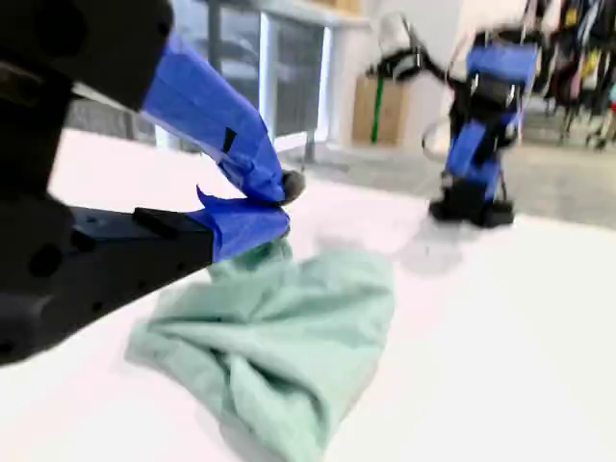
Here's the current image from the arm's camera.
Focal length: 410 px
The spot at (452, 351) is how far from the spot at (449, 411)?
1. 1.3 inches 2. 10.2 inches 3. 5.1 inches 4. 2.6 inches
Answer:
1
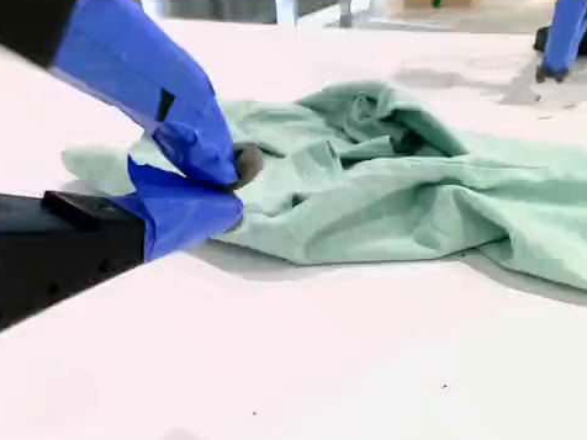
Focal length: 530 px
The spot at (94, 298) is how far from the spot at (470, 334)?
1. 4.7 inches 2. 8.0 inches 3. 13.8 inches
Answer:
1
